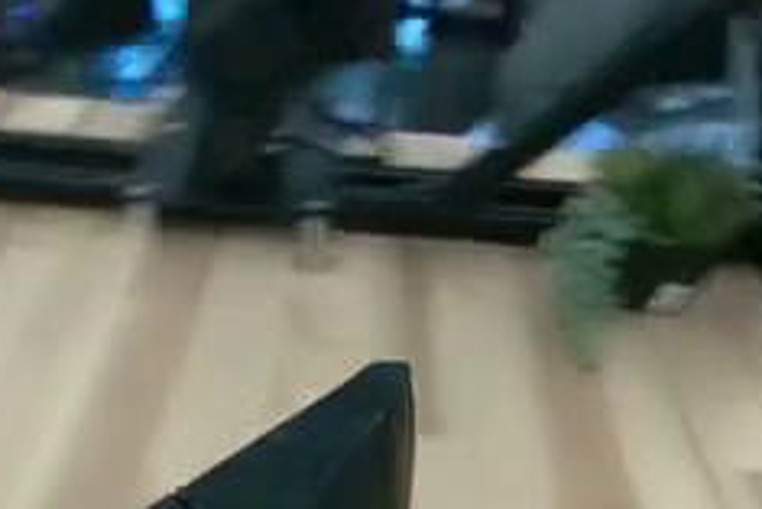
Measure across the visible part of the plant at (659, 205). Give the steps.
Real span ≈ 12.6 cm
Endpoints: (559, 297), (715, 155)
Apparent span = √((715 − 559)² + (297 − 155)²) = 211 px
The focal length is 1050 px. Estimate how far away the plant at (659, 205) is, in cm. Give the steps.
Depth = focal length × real span / apparent span = 1050 × 12.6 / 211 = 62.7 cm
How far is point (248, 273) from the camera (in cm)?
63.3
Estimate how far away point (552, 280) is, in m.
0.657
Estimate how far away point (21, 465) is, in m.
0.455
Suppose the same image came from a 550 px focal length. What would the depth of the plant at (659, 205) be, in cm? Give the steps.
Depth = focal length × real span / apparent span = 550 × 12.6 / 211 = 32.8 cm
